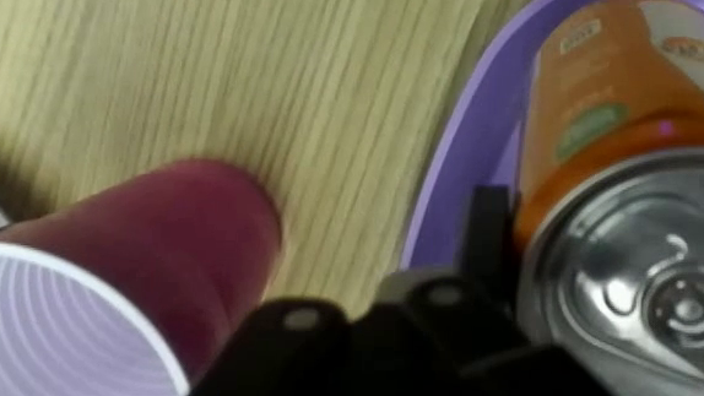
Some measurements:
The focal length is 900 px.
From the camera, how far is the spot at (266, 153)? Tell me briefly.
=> Maybe 0.330 metres.
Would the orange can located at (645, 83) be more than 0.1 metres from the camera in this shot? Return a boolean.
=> true
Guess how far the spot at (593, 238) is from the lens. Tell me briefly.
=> Looks like 0.135 metres.
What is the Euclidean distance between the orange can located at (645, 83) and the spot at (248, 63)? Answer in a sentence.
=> I'd say 0.195 metres.
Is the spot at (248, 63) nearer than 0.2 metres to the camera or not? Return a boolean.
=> false
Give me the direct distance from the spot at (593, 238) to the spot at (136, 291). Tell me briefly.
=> Somewhere around 0.121 metres.
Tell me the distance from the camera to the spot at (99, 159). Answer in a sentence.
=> I'd say 0.346 metres.
